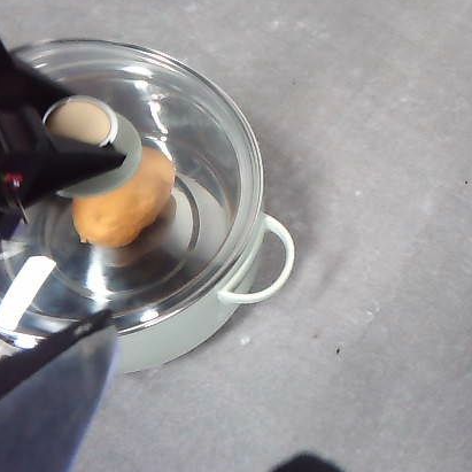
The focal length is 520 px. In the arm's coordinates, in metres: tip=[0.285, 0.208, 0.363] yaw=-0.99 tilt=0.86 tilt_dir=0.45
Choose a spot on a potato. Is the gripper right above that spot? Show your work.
Potato: pixel (124, 199)
Spot straight below the gripper: (232, 441)
Offset right in the image ≈ -0.100 m
Offset up in the image ≈ 0.164 m
Image right, in the arm's axes = (cos(yaw), sin(yaw)) = (cos(-0.99), sin(-0.99)) = (0.549, -0.836)
Image up, in the arm's axes = (-sin(yaw), cos(yaw)) = (0.836, 0.549)
Move = offset right × image right + offset up × image up = -0.100 × (0.549, -0.836) + 0.164 × (0.836, 0.549) = (0.082, 0.174) m
New position = tip + move = (0.285, 0.208) + (0.082, 0.174) = (0.367, 0.382) m
Length of the move = √(0.082² + 0.174²) = 0.192 m
Lined up (within 0.02 m)? 0.192 ≥ 0.02, so no
